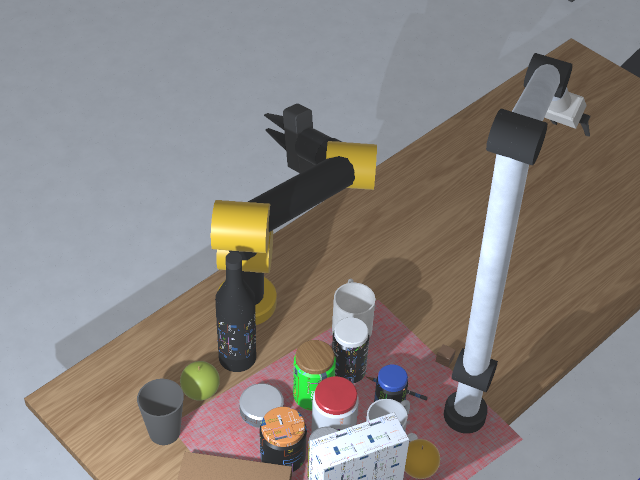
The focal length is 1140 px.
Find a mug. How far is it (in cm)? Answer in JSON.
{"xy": [354, 303], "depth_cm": 235.4}
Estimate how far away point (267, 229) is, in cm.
213.0
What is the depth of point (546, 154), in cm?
273.4
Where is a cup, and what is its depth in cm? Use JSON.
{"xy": [160, 404], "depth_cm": 216.1}
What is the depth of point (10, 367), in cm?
307.5
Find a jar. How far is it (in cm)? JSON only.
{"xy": [311, 370], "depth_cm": 212.0}
